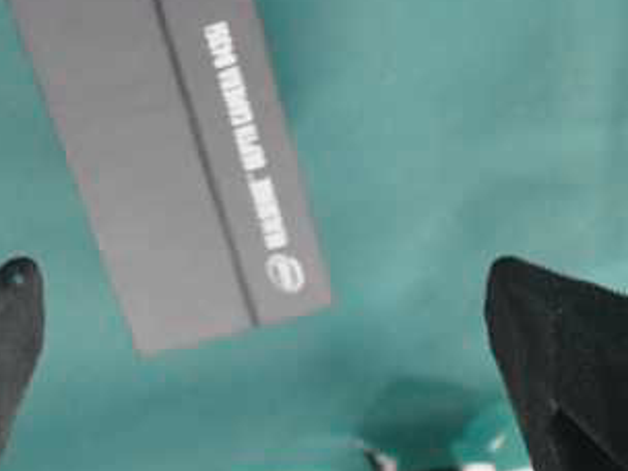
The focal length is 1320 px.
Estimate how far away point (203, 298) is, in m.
0.323
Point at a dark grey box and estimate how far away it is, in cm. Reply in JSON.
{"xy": [137, 36], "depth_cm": 28.8}
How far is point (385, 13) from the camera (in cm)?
40.2
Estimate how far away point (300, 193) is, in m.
0.312
